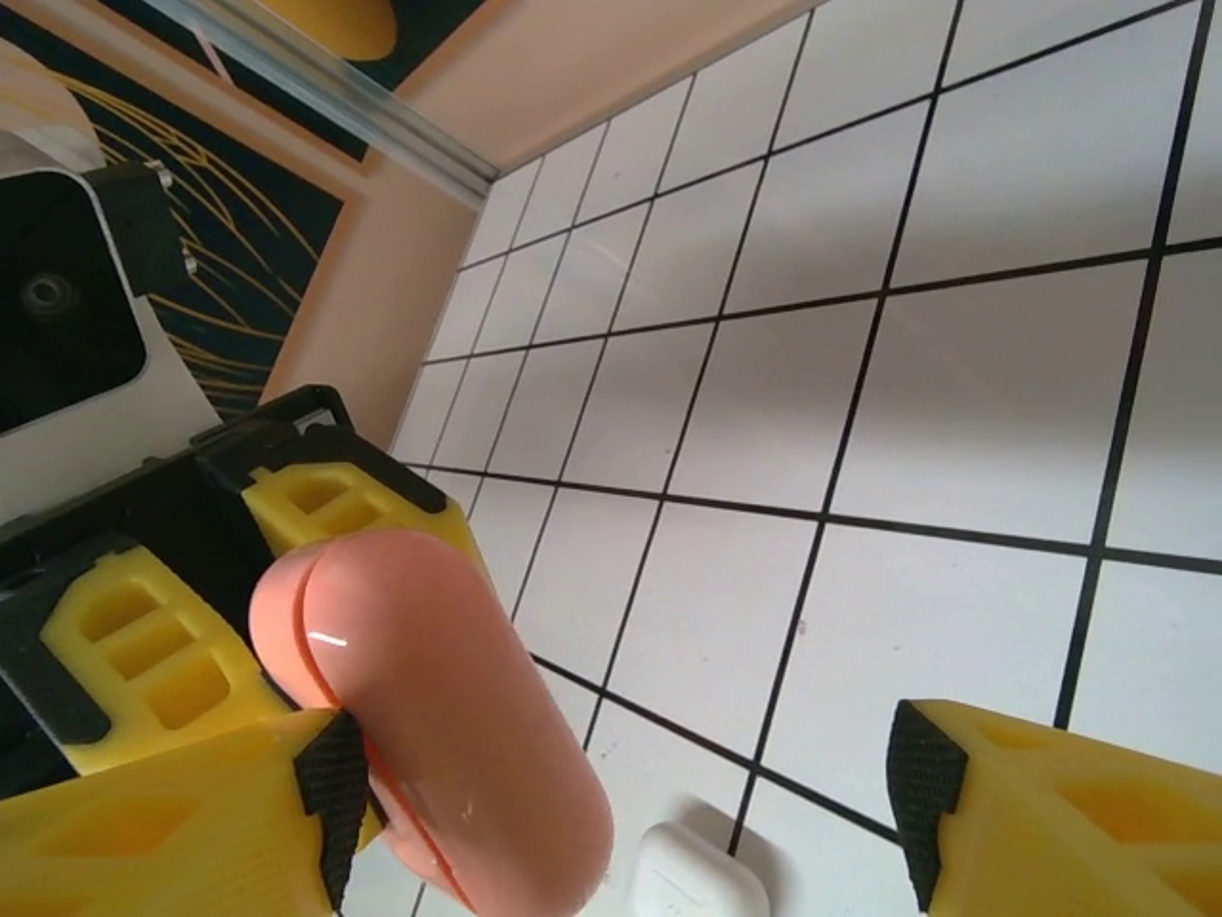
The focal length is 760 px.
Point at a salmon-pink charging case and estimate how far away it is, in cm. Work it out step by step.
Location: (379, 625)
Opposite edges: (371, 776), (531, 663)
Apparent size = √((531 − 371)² + (776 − 663)²) = 196 px
Actual size ≈ 2.4 cm
Distance = focal length × actual size / apparent size = 760 × 2.4 / 196 = 9.3 cm
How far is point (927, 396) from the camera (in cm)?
28.5
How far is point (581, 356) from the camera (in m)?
0.497
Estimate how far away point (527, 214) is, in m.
0.656
